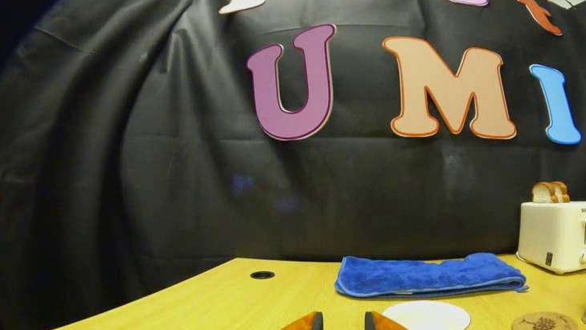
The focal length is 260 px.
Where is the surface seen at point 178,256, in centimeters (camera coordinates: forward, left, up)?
(61.2, 32.6, -26.1)

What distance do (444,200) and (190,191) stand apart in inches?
25.34

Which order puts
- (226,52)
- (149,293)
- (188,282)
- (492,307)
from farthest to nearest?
(226,52) → (149,293) → (188,282) → (492,307)

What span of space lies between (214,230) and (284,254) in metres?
0.204

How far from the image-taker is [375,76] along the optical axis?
56.6 cm

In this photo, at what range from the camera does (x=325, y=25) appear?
49.5 cm

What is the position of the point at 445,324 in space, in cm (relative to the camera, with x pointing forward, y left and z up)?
(15.2, -12.7, -15.6)

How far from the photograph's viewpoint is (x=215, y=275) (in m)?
0.488

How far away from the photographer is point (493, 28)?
0.491 m

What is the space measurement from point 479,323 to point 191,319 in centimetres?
37.7

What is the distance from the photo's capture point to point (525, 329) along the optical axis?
0.137m

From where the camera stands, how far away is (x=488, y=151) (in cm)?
47.4

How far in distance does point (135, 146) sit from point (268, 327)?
0.608 m

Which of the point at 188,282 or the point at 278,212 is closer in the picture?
the point at 188,282

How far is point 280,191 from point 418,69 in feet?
1.565

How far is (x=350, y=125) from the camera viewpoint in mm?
577

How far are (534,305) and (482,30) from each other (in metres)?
0.787

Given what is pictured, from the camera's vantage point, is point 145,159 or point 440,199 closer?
point 440,199

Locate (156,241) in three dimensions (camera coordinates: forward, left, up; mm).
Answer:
(598, 380, -209)

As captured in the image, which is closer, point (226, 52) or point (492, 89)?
point (492, 89)

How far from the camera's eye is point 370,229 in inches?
22.18

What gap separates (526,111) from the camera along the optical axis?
1.464 ft

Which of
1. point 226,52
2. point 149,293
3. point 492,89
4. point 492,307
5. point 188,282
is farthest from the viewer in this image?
point 226,52
